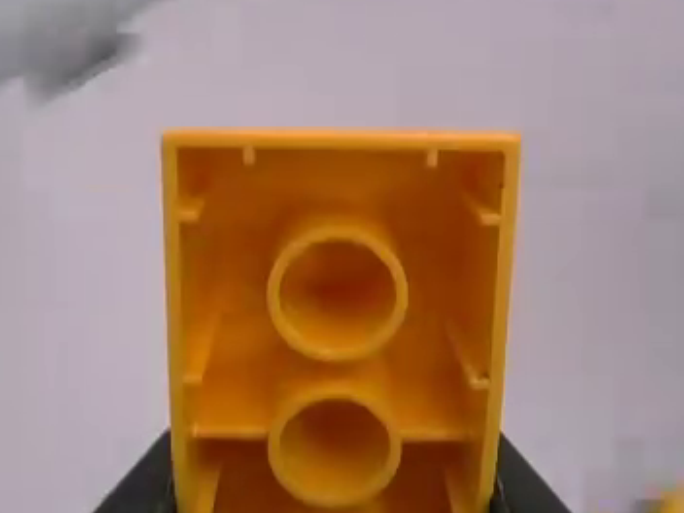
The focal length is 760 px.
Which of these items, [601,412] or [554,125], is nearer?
[601,412]

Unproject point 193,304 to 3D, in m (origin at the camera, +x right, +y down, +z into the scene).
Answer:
(-0.014, 0.005, 0.073)

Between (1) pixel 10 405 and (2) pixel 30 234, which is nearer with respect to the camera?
(1) pixel 10 405

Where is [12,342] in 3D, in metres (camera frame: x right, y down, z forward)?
(-0.137, 0.036, 0.315)

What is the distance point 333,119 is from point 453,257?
328mm

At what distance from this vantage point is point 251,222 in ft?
0.250

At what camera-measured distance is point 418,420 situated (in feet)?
0.247

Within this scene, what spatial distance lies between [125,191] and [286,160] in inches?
12.10

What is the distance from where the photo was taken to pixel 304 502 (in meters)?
0.073

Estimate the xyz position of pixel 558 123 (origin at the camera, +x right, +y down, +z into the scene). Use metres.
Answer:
(0.114, -0.070, 0.399)

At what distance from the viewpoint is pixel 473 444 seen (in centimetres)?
7.6

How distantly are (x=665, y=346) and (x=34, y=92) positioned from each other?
1.112 feet

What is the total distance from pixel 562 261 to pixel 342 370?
289 mm

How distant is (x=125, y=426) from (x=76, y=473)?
24 millimetres

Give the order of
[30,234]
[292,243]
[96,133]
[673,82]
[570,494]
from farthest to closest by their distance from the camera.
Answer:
[673,82], [96,133], [30,234], [570,494], [292,243]

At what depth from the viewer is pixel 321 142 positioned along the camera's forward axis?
7.1 cm

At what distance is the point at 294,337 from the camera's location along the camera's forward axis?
7.1cm

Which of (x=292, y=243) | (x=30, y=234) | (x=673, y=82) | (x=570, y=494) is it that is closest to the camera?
(x=292, y=243)

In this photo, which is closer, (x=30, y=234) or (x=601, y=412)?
(x=601, y=412)

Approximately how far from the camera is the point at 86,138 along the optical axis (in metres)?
0.383

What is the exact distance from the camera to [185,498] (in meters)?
0.080

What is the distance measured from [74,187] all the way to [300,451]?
31.8 centimetres

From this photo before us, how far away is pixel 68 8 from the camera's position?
1.440ft
